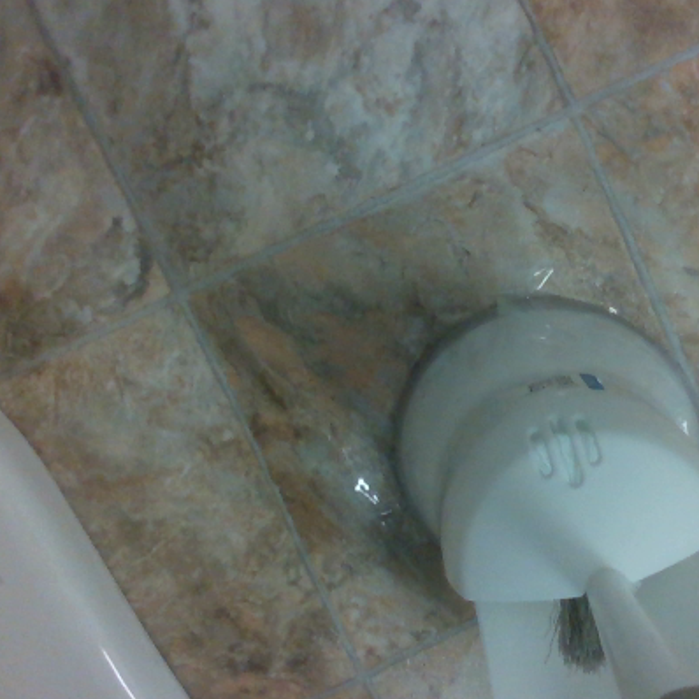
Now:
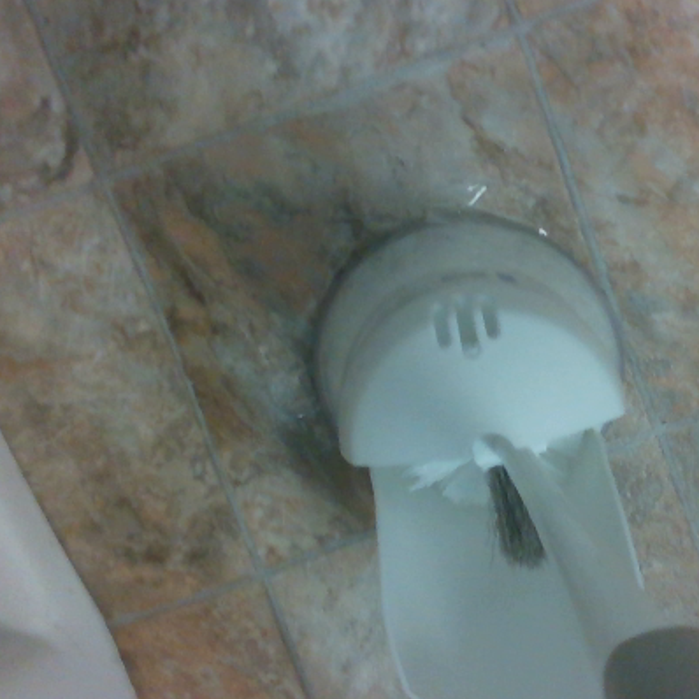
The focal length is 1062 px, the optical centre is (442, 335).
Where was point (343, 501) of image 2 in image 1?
[436, 595]
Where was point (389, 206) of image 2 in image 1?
[458, 297]
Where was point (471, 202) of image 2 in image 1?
[539, 286]
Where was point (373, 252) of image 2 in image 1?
[446, 344]
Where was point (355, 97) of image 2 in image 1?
[417, 194]
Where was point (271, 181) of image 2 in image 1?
[340, 283]
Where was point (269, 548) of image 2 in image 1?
[368, 649]
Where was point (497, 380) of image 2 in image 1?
[604, 506]
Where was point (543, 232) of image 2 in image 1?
[613, 310]
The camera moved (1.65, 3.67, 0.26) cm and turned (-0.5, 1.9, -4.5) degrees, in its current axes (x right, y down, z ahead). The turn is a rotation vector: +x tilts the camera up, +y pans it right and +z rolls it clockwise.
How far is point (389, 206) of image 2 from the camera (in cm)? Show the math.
Same point in image 1: (458, 297)
Lens distortion: small
Without the rotation = (458, 297) rotated by (0.5, -1.9, 4.5) degrees = (426, 288)
Disparity in y = 288 - 206 = 82 px
Pixels from centre = 288 - 335 = -47 px
Depth = (focal length * move down - pixels from centre * move ahead) / disparity = (1062 * 3.67 - (-47) * 0.26) / 82 = (3897.54 - (-12.22)) / 82 = 3909.76 / 82 = 47.7 cm
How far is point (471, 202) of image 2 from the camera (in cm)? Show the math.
Same point in image 1: (539, 286)
Lens distortion: small
Without the rotation = (539, 286) rotated by (0.5, -1.9, 4.5) degrees = (508, 283)
Disparity in y = 283 - 202 = 81 px
Pixels from centre = 283 - 335 = -52 px
Depth = (focal length * move down - pixels from centre * move ahead) / disparity = (1062 * 3.67 - (-52) * 0.26) / 81 = (3897.54 - (-13.52)) / 81 = 3911.06 / 81 = 48.3 cm
